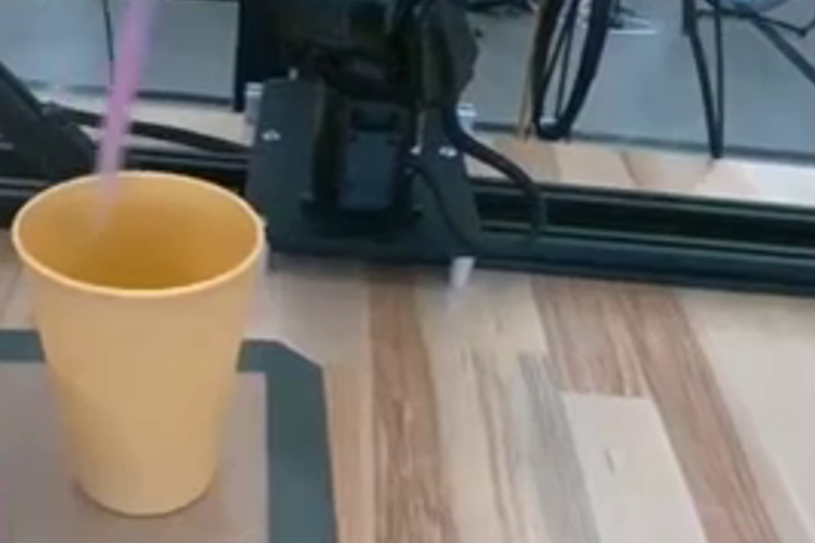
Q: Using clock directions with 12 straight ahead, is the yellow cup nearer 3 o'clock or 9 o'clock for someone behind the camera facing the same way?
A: 9 o'clock
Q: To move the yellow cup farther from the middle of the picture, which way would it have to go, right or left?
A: left
